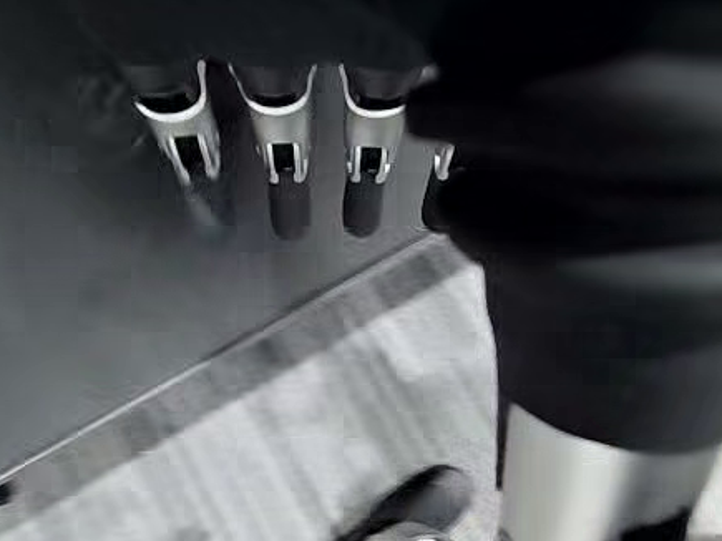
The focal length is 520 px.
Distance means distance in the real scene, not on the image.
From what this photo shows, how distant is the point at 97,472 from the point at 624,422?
642mm

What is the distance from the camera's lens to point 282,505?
0.573m

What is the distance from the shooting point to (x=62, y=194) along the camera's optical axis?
13.2cm

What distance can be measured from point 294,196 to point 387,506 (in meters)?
0.504

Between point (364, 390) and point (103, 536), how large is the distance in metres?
0.339

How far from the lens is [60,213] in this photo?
0.138 m

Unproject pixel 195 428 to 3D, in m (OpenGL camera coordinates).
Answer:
(-0.198, -0.189, -0.597)

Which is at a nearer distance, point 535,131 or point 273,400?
point 535,131

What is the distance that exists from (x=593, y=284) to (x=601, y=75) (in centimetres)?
2.2

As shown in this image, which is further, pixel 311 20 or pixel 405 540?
pixel 405 540

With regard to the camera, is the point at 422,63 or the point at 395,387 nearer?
the point at 422,63

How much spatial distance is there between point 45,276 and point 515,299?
143 mm

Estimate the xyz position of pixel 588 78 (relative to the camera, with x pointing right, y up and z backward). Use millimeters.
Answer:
(23, 19, -56)

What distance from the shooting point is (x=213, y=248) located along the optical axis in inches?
7.29

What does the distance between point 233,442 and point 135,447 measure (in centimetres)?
11.4

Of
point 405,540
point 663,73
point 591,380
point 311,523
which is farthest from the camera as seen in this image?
point 311,523

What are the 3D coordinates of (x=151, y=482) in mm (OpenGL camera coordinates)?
(-243, -245, -575)

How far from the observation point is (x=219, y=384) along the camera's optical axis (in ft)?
2.019

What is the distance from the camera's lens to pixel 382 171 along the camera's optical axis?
0.156 meters

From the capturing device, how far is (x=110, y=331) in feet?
0.658

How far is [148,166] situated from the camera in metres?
0.139

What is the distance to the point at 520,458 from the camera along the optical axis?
0.098 meters

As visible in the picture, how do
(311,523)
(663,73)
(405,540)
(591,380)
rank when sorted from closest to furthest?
1. (663,73)
2. (591,380)
3. (405,540)
4. (311,523)
